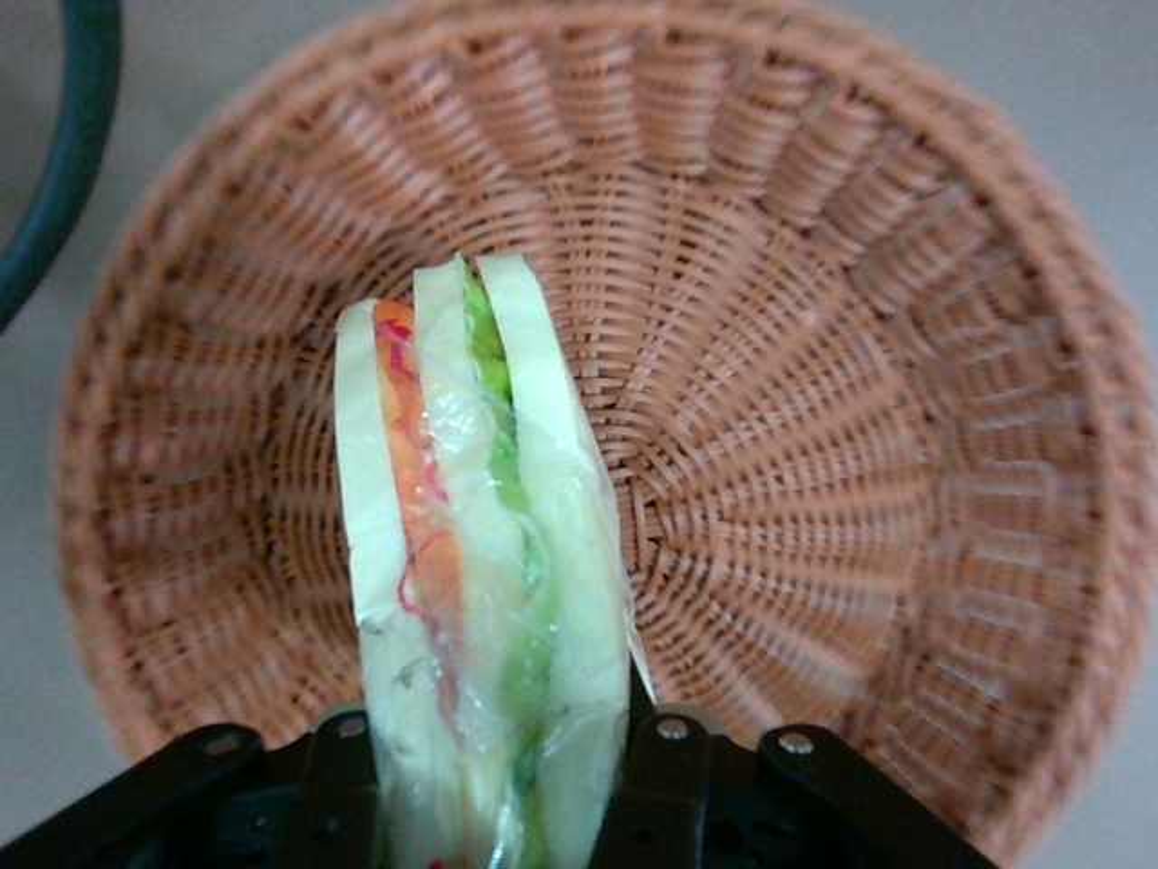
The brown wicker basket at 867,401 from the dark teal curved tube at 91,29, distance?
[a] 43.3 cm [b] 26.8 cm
[b] 26.8 cm
